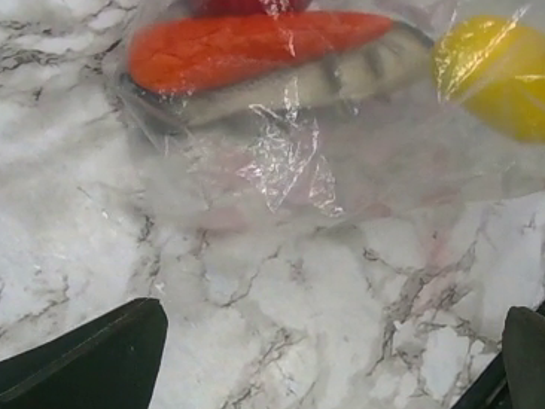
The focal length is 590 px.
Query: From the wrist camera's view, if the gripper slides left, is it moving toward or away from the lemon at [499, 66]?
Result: Away from
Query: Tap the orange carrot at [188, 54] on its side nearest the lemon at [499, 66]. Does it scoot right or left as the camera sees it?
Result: Left
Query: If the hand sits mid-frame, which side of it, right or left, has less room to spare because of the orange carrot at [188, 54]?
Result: Left
